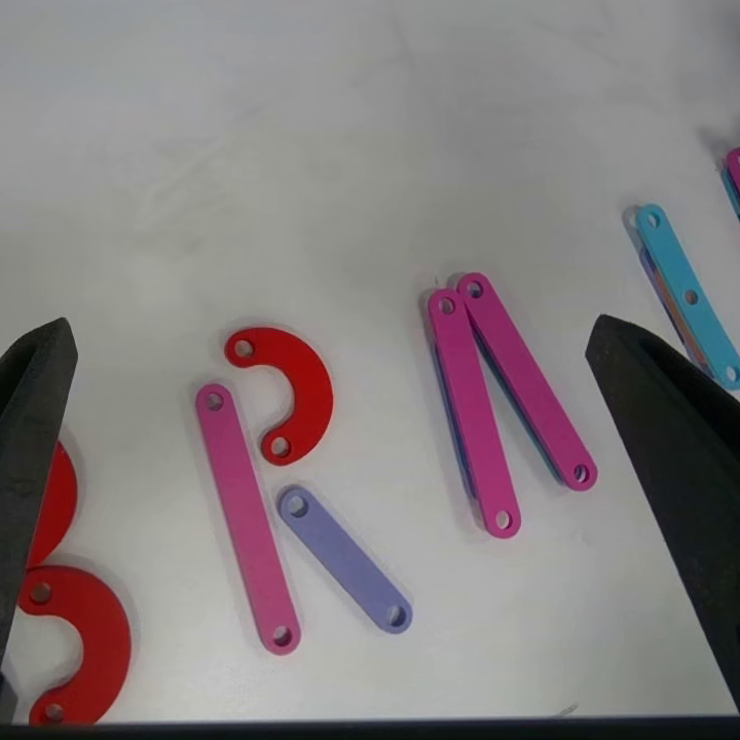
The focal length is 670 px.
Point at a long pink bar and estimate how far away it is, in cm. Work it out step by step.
Pixel: (449, 320)
Endpoints: (440, 290), (504, 537)
Apparent size = √((504 - 440)² + (537 - 290)²) = 255 px
Real size ≈ 12.9 cm
Distance = focal length × real size / apparent size = 670 × 12.9 / 255 = 33.9 cm
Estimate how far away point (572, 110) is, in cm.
40.1
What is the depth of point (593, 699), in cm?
33.9
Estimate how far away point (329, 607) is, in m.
0.316
